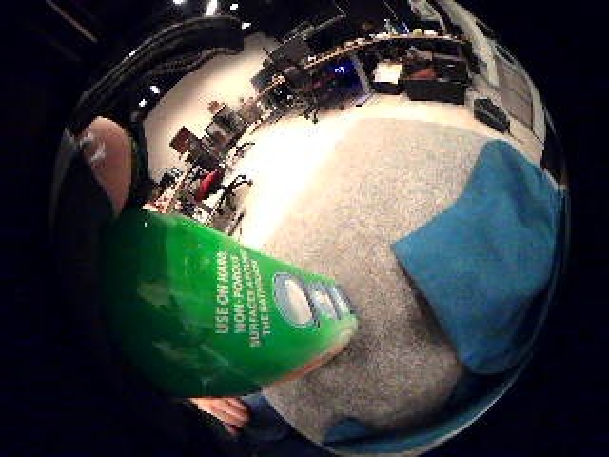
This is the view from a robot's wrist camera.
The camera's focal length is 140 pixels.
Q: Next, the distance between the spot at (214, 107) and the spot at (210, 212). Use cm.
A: Approx. 410.6 cm
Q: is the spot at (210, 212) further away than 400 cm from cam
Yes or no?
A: No
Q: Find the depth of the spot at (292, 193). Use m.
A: Approx. 1.178 m
